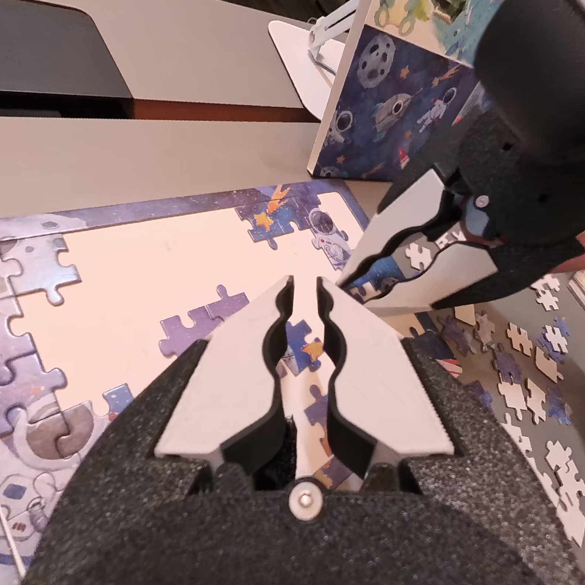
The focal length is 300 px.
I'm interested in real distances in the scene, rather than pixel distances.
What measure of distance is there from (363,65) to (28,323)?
267 mm

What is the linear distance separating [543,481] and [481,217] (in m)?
0.24

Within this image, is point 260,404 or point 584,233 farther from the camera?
point 584,233

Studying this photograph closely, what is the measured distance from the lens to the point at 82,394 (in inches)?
5.84

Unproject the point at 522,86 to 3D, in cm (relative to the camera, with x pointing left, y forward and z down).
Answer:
(-5.7, 7.2, -5.0)

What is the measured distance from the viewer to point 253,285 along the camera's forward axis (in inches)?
8.30

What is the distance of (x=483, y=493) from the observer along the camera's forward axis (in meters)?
0.05

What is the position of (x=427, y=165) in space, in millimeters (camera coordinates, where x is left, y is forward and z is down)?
(-78, 169, -72)

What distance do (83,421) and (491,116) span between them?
24.4cm

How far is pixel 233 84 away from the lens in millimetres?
299

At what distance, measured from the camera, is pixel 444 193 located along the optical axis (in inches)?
6.45

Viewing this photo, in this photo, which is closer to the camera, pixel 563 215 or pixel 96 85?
pixel 563 215

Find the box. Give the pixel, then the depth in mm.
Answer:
(389,108), 261 mm

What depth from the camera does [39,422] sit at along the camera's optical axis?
138 millimetres

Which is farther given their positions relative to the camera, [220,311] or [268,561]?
[220,311]

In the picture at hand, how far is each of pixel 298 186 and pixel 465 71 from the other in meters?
0.18

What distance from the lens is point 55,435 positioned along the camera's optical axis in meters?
0.14

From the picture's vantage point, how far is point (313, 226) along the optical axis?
25.7 cm
